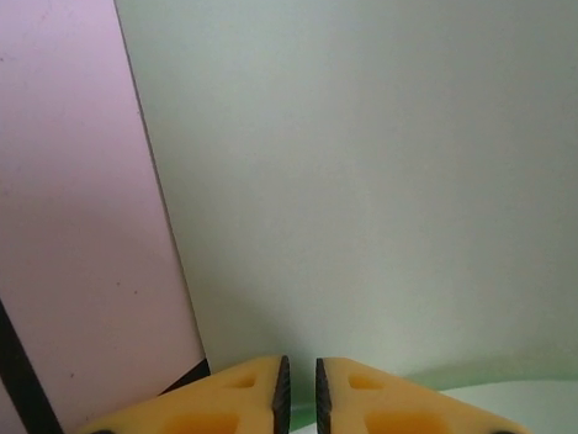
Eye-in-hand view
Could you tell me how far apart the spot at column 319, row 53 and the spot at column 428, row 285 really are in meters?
0.063
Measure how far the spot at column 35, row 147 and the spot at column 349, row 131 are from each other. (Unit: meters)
0.063
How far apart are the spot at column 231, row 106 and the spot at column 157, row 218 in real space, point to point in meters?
0.025
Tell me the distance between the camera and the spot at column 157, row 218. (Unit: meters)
0.085
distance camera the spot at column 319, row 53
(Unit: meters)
0.102
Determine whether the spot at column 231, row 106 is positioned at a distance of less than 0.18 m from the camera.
yep
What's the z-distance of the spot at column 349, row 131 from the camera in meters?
0.108
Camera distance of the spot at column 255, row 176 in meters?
0.097
